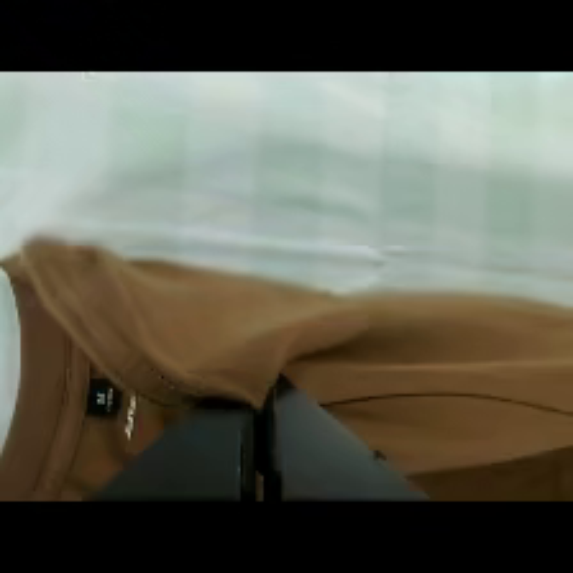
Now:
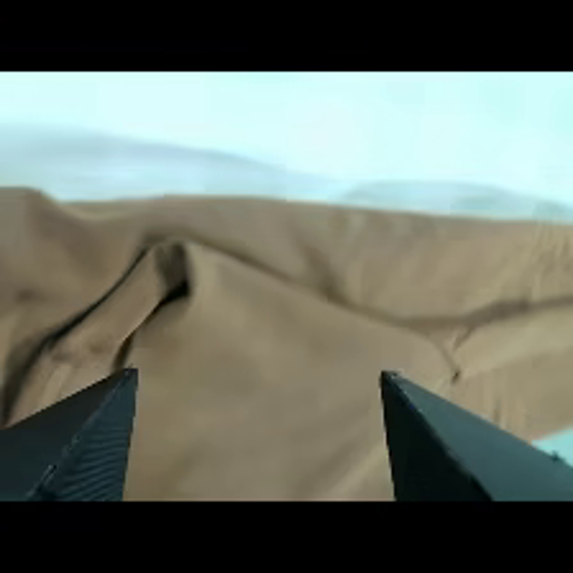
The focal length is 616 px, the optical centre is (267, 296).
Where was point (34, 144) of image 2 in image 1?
[126, 242]
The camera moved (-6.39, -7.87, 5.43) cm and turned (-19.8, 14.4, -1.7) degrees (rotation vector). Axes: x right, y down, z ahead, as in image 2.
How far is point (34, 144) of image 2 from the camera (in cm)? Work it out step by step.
Same point in image 1: (126, 242)
Lens distortion: small
Without the rotation = (126, 242) rotated by (19.8, -14.4, 1.7) degrees = (-72, -16)
Disparity in y = -16 - 144 = -160 px
Pixels from centre = -16 - 296 = -312 px
Depth = (focal length * move down - pixels from centre * move ahead) / disparity = (616 * (-7.87) - (-312) * 5.43) / (-160) = (-4847.92 - (-1694.16)) / (-160) = -3153.76 / (-160) = 19.7 cm
